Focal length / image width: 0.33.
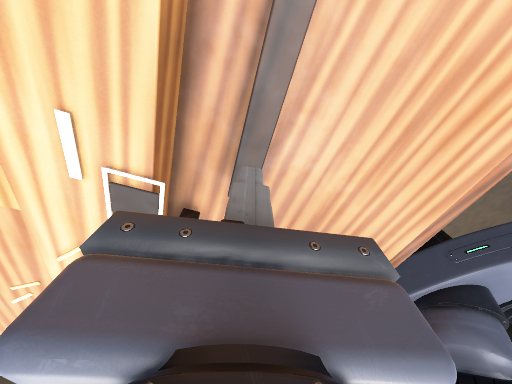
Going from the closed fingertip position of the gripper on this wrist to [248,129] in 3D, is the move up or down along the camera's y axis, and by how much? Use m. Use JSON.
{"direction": "up", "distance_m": 0.047}

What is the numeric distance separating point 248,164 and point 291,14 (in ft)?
0.401

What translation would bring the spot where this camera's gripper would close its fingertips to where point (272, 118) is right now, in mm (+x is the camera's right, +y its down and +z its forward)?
(21, -55, 8)

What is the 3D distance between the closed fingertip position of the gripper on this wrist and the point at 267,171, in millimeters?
88

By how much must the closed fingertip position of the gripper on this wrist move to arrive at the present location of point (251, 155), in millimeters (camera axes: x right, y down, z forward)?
(1, -24, 28)

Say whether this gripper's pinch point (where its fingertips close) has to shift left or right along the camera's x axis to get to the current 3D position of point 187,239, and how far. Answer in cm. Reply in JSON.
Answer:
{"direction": "left", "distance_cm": 1.9}

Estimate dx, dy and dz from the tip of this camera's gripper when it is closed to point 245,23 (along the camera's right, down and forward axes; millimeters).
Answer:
(-4, -139, 4)

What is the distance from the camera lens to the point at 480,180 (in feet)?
0.845

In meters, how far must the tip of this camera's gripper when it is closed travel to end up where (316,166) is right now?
0.120

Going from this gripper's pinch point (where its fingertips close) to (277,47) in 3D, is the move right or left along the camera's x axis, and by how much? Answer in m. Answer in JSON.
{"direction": "right", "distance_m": 0.022}

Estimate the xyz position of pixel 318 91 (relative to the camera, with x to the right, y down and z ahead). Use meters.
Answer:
(0.067, -0.107, 0.197)

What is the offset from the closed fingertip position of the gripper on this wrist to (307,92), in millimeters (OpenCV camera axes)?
(60, -93, 34)

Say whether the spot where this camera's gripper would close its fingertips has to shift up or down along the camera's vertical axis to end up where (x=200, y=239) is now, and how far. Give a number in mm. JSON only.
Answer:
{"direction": "down", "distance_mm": 31}

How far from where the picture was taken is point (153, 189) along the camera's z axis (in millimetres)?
181

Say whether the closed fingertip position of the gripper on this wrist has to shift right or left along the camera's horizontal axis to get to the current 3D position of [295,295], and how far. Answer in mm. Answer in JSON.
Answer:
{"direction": "right", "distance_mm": 17}

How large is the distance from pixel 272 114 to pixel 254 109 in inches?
0.67

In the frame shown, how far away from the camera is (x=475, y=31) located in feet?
0.562

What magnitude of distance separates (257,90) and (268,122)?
0.028m

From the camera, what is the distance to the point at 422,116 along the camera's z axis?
21.1 cm

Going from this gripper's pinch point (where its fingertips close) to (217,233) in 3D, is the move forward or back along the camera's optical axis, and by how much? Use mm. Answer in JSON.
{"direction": "back", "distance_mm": 92}
